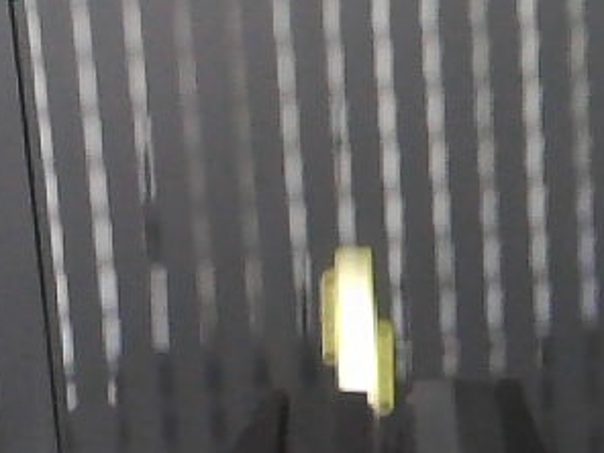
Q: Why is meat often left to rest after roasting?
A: Resting helps the meat keep its juices when it is cut.
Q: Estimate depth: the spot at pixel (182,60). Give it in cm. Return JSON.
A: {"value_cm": 30.5}
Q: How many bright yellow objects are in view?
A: Just one.
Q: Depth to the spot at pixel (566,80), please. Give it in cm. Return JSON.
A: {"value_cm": 30.6}
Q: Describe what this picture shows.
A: A blurry view of a bright yellow object in front of a dark surface lined with rows of pale, broken stripes.
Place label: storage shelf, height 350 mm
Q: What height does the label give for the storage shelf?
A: The label gives a height of 350 mm.
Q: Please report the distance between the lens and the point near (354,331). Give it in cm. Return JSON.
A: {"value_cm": 33.3}
